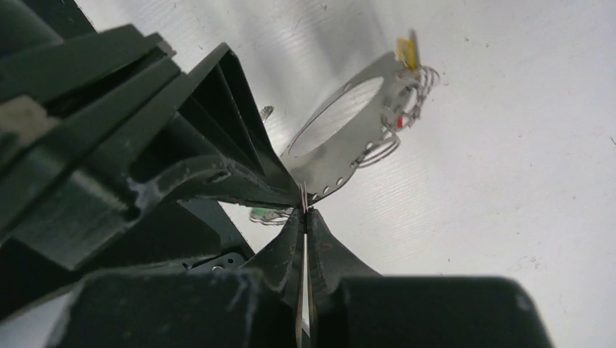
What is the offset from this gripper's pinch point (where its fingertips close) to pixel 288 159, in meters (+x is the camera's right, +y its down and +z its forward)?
(-0.017, -0.033, 0.138)

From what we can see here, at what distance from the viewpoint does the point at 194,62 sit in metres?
0.259

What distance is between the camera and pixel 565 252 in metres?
0.302

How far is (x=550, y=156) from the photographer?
0.268 meters

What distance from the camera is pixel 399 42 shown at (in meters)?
0.243

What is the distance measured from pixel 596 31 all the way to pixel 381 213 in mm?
214

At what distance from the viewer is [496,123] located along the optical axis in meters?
0.262

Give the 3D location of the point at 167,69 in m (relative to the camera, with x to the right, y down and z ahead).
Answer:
(-0.039, -0.029, 0.086)

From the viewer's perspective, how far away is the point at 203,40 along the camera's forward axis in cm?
25.1

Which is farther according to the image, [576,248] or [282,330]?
[576,248]

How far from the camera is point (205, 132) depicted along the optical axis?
0.113m

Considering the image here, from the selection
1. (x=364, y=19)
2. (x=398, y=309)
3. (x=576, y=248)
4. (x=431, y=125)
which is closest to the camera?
(x=398, y=309)

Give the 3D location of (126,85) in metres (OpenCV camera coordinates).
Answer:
(-0.040, -0.020, 0.068)

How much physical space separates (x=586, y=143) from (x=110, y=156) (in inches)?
13.37

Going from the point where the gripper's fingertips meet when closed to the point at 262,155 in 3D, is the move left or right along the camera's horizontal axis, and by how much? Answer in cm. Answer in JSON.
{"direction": "left", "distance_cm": 2.0}

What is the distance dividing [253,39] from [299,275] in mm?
224

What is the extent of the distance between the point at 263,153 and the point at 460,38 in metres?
0.190

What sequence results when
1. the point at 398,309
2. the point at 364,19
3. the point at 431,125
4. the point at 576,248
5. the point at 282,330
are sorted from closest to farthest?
the point at 398,309 < the point at 282,330 < the point at 364,19 < the point at 431,125 < the point at 576,248

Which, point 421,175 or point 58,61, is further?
point 421,175

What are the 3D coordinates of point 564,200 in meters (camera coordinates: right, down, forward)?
(0.232, 0.022, 0.282)

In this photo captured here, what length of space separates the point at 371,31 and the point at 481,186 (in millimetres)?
169

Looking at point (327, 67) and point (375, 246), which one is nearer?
point (327, 67)

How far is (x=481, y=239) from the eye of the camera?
0.307 meters

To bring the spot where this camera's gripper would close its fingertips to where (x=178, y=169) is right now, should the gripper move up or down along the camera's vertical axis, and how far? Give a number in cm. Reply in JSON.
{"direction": "up", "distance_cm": 2.0}

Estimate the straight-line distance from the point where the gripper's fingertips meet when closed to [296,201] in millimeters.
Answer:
13

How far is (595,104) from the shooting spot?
0.815 feet

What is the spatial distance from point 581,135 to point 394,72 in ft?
0.545
